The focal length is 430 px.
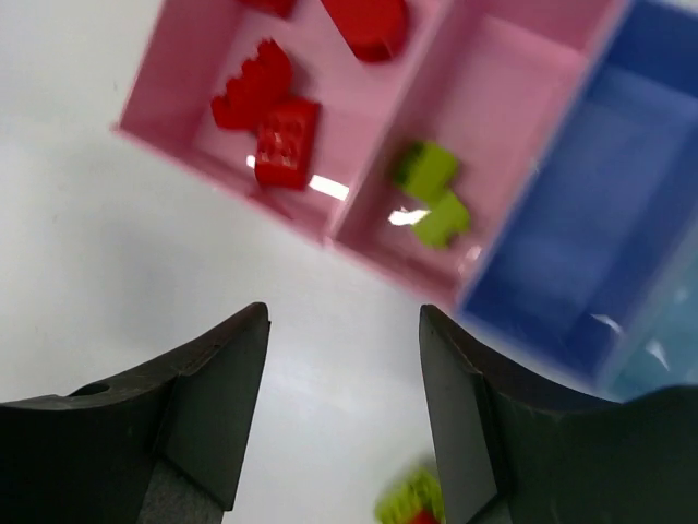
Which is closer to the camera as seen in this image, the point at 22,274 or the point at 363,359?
the point at 363,359

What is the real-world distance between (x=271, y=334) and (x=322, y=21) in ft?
0.715

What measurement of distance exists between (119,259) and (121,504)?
0.315 meters

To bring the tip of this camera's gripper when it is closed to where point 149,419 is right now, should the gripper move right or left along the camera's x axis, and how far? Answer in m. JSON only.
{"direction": "left", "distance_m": 0.027}

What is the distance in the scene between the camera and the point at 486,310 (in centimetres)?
25.1

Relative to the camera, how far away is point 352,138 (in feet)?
0.929

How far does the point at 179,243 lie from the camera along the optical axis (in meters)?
0.323

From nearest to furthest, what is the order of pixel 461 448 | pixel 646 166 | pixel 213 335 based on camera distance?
pixel 461 448, pixel 213 335, pixel 646 166

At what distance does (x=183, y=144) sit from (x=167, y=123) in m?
0.024

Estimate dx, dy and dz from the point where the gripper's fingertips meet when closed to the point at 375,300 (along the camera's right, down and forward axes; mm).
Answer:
(17, 9, 141)

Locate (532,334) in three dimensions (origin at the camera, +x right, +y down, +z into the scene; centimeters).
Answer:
(10.7, 4.7, 26.2)

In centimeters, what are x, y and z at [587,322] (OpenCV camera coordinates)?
(13.6, 3.8, 25.3)

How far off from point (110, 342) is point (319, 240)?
0.221m

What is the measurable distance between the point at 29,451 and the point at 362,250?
0.208 meters

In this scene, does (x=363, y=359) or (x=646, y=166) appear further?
(x=363, y=359)

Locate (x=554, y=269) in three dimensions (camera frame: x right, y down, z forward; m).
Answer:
(0.119, 0.006, 0.259)

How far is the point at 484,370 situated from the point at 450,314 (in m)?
0.127

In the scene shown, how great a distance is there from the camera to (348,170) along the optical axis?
0.285 metres

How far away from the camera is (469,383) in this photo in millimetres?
81

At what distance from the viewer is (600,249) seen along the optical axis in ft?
0.826

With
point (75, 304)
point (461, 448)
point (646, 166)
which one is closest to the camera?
point (461, 448)

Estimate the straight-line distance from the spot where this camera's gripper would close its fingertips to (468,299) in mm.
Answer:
91

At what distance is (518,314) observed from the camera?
0.265 meters

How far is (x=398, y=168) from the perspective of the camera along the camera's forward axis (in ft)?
0.819

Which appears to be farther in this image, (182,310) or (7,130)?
(7,130)

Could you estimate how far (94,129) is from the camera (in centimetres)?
33.5

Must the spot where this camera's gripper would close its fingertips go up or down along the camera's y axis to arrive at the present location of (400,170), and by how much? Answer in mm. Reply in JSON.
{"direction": "up", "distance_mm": 70}
